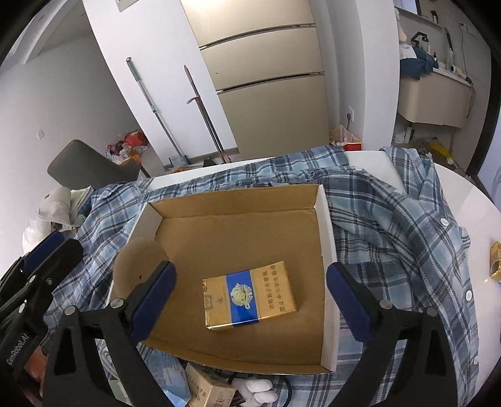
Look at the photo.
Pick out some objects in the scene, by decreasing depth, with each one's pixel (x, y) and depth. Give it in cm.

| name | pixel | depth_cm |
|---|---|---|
| red plastic bag | [137, 138] | 236.9 |
| mop | [181, 160] | 172.0 |
| mop | [225, 158] | 135.6 |
| open cardboard box | [215, 234] | 24.1 |
| gold cigarette pack | [255, 295] | 16.3 |

